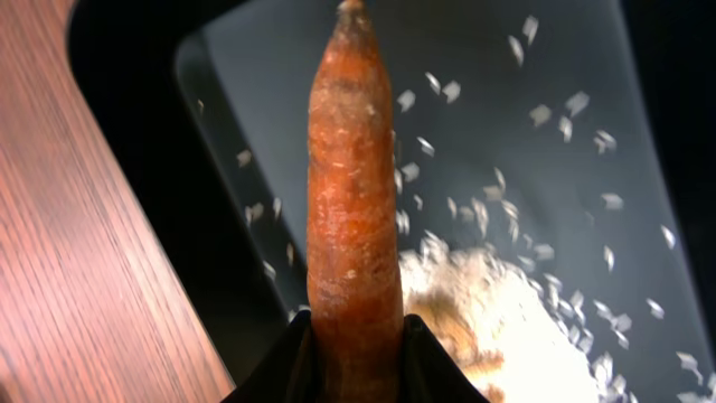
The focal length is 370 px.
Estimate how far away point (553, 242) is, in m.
0.148
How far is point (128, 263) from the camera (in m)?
0.180
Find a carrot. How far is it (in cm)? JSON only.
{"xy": [354, 273], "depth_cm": 7.7}
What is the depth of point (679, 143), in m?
0.135
